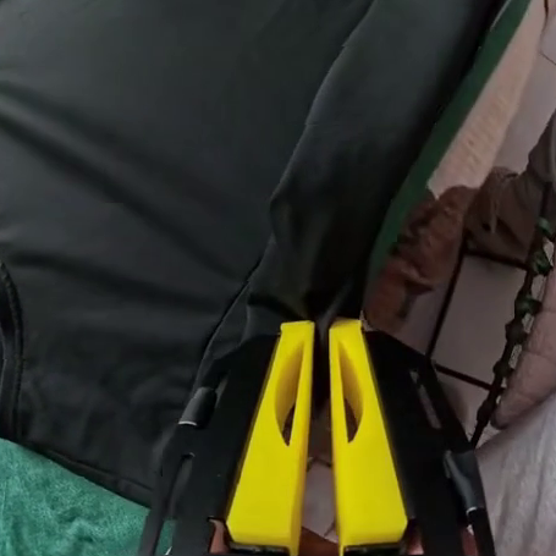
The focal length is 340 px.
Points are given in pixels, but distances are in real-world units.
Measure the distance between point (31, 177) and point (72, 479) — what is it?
1.024 feet

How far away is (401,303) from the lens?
0.967 feet

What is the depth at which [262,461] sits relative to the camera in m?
0.071

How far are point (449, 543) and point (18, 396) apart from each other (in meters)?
0.394

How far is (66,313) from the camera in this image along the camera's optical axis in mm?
290

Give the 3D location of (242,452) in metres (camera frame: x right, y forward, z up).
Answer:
(-0.009, 0.074, -0.040)

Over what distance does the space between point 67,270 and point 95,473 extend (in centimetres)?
19.9

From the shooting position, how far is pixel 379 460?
69 millimetres

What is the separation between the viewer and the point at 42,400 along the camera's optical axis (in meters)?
0.289

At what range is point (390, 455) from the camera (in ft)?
0.228

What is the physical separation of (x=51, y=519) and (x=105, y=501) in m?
0.093

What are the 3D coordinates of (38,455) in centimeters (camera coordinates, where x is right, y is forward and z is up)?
(-26.8, 29.3, -17.6)

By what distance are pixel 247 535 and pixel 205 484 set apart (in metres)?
0.015

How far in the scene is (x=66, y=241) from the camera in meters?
0.294

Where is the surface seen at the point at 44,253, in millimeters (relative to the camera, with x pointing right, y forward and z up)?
(-225, 295, 30)

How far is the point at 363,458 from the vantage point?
0.070 meters

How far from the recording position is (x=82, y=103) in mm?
303

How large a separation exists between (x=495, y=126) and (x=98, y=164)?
0.383 metres
